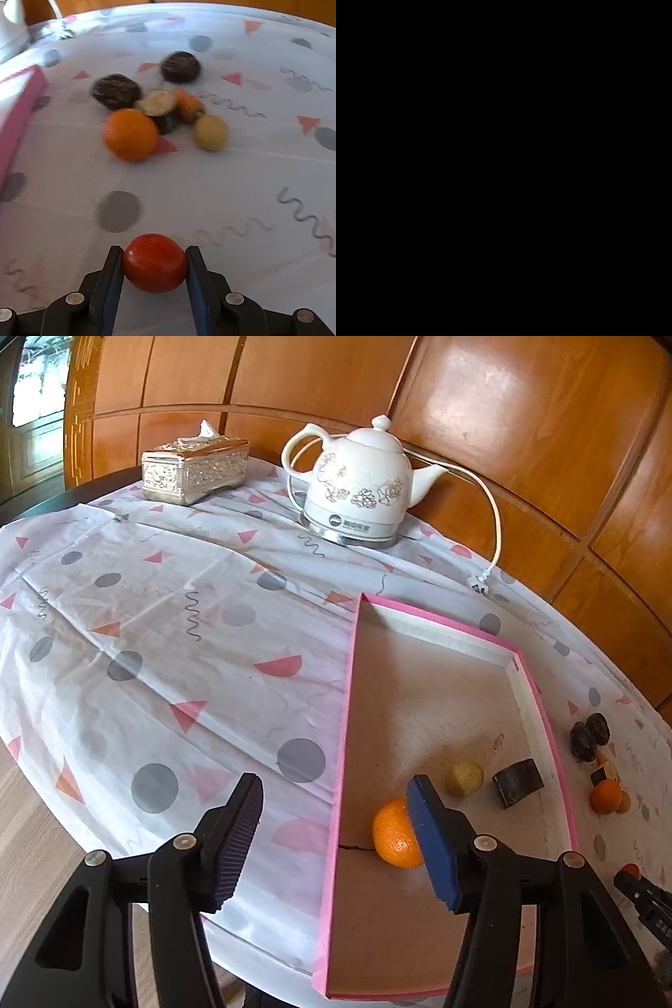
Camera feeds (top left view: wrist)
Edge to edge, how wide is the yellowish fruit at pixel x=211, y=132? (Unit: mm) Just the number.
27
Edge to edge, how wide is the red tomato at pixel x=155, y=262? (Unit: mm) Just the number.
31
Depth of the yellowish fruit at pixel x=211, y=132 from the viewer? (Unit: mm) Just the number.
166
Now find how far the red tomato at pixel x=155, y=262 is from the tray at pixel x=2, y=166. (Unit: mm) Just the number.
166
